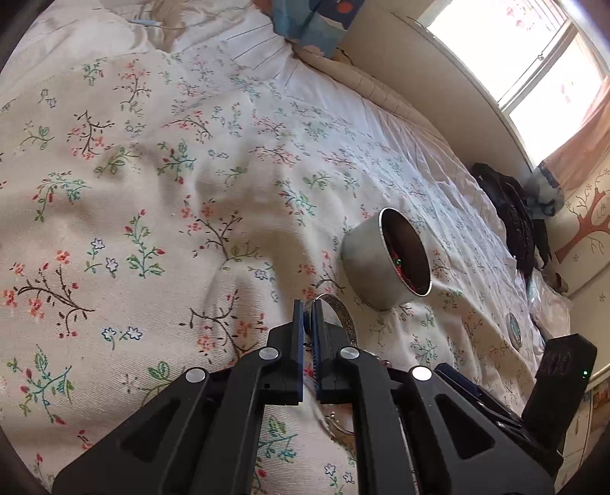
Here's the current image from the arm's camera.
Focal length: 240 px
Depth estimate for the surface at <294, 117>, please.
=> 349 mm
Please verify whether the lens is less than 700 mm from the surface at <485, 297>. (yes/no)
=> yes
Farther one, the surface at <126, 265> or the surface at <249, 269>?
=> the surface at <249, 269>
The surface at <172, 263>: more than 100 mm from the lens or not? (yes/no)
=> yes
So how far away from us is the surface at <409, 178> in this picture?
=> 462 mm
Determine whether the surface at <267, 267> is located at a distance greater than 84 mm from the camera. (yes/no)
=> yes
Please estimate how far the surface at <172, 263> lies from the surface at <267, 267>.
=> 71 mm
